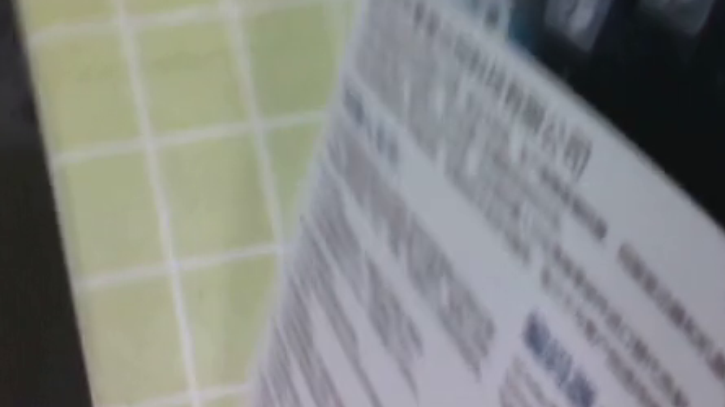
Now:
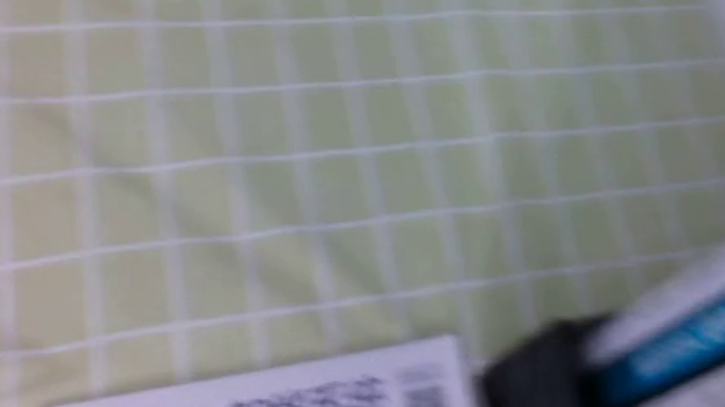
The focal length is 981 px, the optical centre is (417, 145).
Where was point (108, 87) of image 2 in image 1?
out of view
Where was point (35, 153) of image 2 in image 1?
out of view
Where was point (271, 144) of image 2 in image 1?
out of view
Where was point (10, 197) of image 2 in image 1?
out of view
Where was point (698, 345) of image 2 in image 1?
out of view
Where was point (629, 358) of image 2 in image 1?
out of view
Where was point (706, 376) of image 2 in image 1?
out of view
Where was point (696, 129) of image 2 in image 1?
out of view
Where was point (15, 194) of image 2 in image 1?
out of view
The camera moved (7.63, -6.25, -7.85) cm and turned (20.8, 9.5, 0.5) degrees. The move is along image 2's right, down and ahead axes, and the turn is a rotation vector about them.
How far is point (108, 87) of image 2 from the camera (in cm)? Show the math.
Match in image 1: out of view, so can't triangulate
Depth by eye ≈ 58.6 cm
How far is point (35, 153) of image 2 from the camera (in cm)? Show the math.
Match in image 1: out of view, so can't triangulate
Depth by eye ≈ 55.0 cm
